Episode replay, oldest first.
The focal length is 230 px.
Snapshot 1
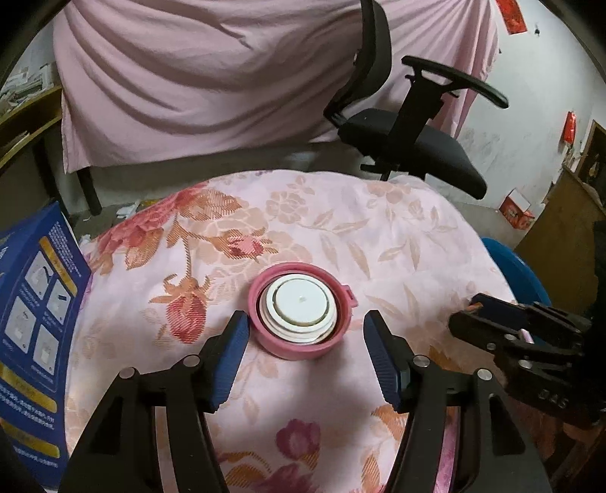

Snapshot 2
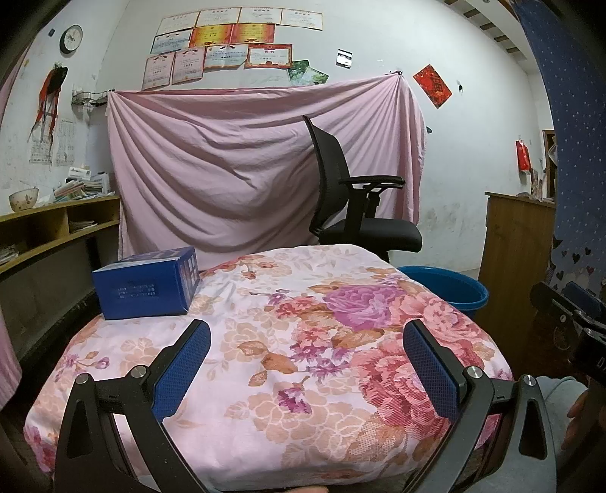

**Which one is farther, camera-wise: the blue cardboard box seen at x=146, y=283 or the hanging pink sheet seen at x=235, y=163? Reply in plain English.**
The hanging pink sheet is further away.

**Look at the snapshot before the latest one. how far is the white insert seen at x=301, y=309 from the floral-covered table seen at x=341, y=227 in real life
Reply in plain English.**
~8.8 cm

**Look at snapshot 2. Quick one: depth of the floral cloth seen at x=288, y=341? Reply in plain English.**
I'd say 24.5 cm.

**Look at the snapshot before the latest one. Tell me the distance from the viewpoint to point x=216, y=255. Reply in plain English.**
The camera is 14.7 cm from point x=216, y=255.

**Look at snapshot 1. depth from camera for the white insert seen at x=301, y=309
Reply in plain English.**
I'd estimate 11.8 cm.

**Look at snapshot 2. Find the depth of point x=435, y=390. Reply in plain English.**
I'd estimate 6.9 cm.

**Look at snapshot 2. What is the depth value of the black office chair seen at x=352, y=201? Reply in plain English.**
78.3 cm from the camera.

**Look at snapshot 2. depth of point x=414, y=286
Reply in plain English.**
Point x=414, y=286 sits about 35.6 cm away.

